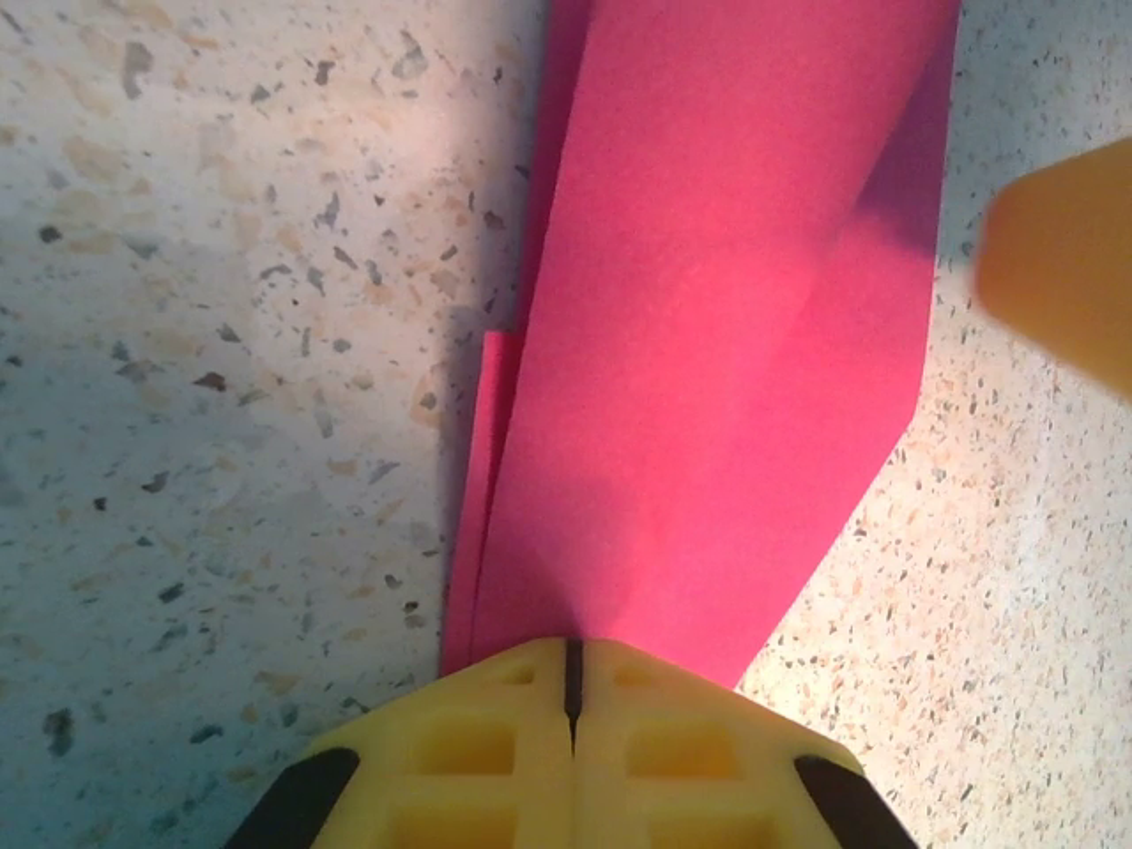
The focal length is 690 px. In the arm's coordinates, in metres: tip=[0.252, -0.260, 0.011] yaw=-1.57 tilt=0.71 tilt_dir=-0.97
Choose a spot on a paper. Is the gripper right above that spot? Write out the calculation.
Paper: at (720, 363)
Spot straight below the gripper: (561, 667)
Gap right in the image ≈ 0.025 m
Gap up in the image ≈ 0.042 m
Image right, in the arm's axes = (cos(yaw), sin(yaw)) = (cos(-1.57), sin(-1.57)) = (0.001, -1.000)
Image up, in the arm's axes = (-sin(yaw), cos(yaw)) = (1.000, 0.001)
Move = gap right × image right + gap up × image up = 0.025 × (0.001, -1.000) + 0.042 × (1.000, 0.001) = (0.042, -0.025) m
Goal = tip + move = (0.252, -0.260) + (0.042, -0.025) = (0.294, -0.285) m
Distance to move = √(0.042² + (-0.025)²) = 0.049 m
Lined up (within 0.02 m)? 0.049 ≥ 0.02, so no
